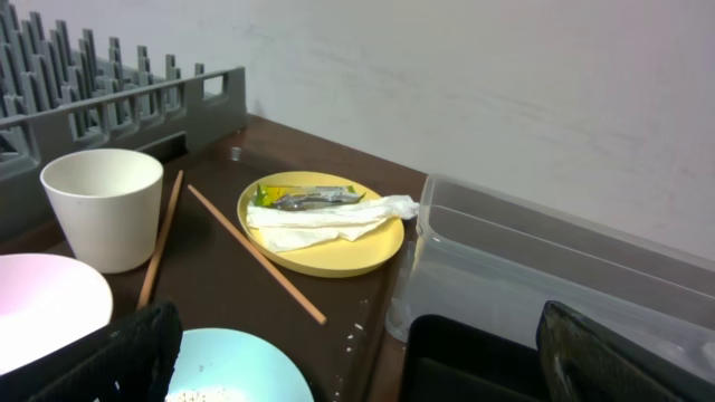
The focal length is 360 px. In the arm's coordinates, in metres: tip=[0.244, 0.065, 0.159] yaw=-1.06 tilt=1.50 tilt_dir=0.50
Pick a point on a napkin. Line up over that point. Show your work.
Napkin: at (324, 218)
Where the gripper would land: below the image
Offset right in the image: about -0.011 m
Offset up in the image: about 0.277 m
Image right, in the arm's axes = (cos(yaw), sin(yaw)) = (cos(-1.06), sin(-1.06)) = (0.489, -0.872)
Image up, in the arm's axes = (-sin(yaw), cos(yaw)) = (0.872, 0.489)
Move = offset right * image right + offset up * image up = -0.011 * (0.489, -0.872) + 0.277 * (0.872, 0.489) = (0.236, 0.145) m
Goal = tip + move = (0.244, 0.065) + (0.236, 0.145) = (0.480, 0.210) m
Length of the move = sqrt(0.236^2 + 0.145^2) = 0.277 m
Lined up before the move (within 0.02 m)? 0.277 >= 0.02, so no
